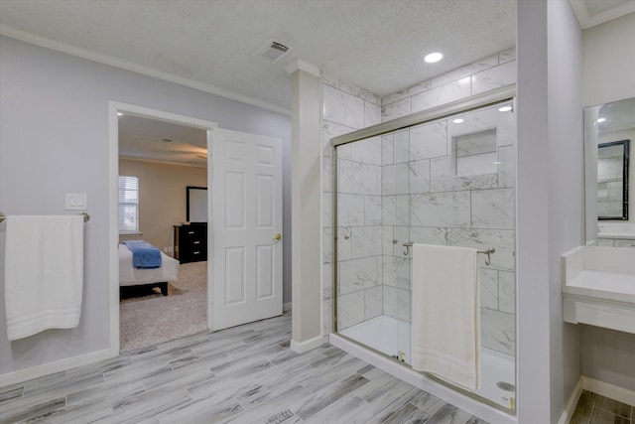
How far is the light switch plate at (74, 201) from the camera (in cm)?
233.4
